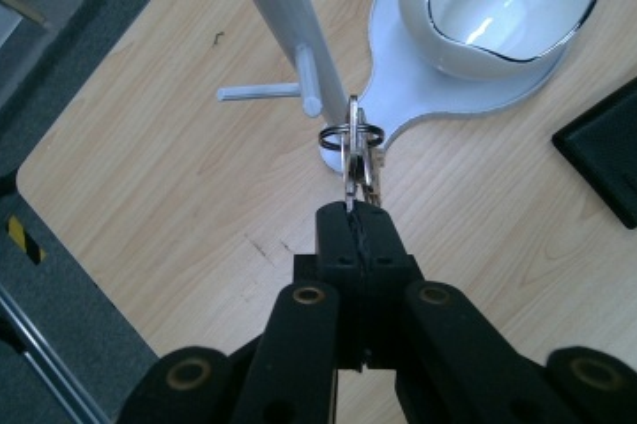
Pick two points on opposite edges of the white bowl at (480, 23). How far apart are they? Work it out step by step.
Real span ≈ 10.2 cm
Edge pixels: (413, 39), (568, 39)
Span in pixels = 568 - 413 = 155 px
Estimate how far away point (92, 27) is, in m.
1.197
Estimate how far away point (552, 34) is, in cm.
27.3
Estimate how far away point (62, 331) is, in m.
1.138
